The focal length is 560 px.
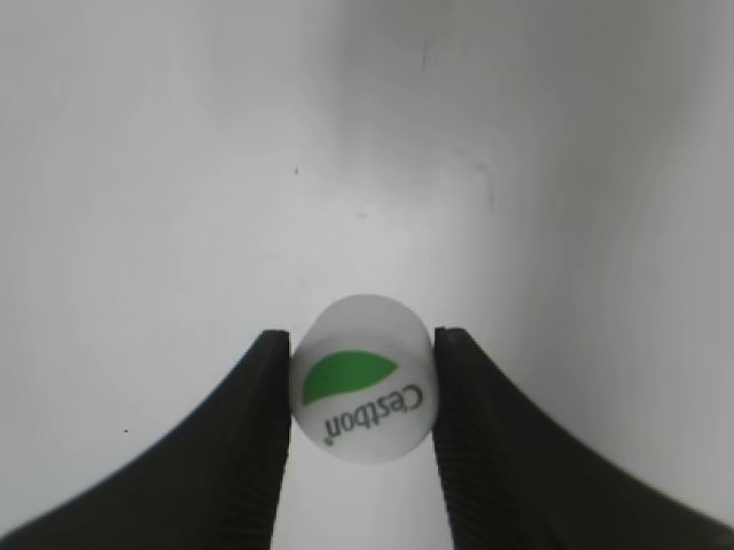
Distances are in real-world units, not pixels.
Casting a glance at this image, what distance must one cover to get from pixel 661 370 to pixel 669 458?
0.041 meters

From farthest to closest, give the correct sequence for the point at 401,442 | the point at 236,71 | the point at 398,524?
the point at 398,524 → the point at 236,71 → the point at 401,442

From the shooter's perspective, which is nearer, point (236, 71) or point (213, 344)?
point (236, 71)

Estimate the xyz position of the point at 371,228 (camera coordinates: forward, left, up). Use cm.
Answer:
(18.7, 0.0, 0.9)

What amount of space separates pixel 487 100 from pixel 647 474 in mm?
158

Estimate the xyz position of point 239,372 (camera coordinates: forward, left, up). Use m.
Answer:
(0.098, 0.023, -0.021)

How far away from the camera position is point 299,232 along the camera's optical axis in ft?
0.622

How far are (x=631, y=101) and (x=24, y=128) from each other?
0.188m

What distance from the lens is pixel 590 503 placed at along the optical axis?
62mm

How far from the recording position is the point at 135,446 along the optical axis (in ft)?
0.774

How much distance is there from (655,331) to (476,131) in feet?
0.306

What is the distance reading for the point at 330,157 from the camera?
0.178m

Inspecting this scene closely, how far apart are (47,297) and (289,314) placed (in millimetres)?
90

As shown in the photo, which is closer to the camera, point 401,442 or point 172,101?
point 401,442

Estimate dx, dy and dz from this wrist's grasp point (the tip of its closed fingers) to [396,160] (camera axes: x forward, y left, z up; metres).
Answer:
(0.056, -0.010, 0.055)

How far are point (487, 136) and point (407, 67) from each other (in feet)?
0.105

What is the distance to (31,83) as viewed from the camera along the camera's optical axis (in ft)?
0.582

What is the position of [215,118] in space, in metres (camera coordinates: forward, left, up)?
(0.177, 0.048, 0.042)

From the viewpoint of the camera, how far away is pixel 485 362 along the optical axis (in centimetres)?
10.0

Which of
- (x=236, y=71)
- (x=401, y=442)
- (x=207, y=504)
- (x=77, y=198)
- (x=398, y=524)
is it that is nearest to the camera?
(x=207, y=504)

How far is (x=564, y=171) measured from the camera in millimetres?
174

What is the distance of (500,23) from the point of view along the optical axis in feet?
0.522

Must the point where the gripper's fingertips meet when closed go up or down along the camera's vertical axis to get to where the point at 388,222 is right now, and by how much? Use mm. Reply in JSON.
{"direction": "up", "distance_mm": 36}

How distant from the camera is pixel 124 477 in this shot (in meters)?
0.070

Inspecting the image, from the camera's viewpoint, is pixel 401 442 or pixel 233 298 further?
pixel 233 298

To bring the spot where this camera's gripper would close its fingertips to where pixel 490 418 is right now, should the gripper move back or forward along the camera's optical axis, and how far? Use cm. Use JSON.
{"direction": "back", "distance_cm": 3.8}

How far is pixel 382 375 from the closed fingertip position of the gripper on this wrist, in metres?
0.015
